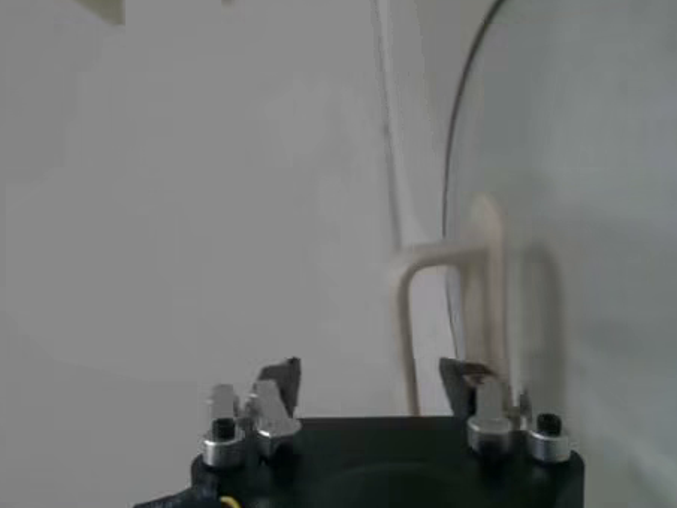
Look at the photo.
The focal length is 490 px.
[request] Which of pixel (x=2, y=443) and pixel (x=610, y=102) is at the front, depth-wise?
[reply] pixel (x=610, y=102)
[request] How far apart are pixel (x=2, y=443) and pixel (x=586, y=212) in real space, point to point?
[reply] 0.621 meters
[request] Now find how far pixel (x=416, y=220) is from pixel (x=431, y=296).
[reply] 0.071 meters
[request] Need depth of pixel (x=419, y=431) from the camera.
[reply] 0.167 meters
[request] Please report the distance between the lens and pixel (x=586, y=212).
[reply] 0.169 meters
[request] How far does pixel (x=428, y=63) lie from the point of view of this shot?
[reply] 0.343 meters
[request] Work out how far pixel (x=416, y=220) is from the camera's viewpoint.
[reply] 0.443 meters
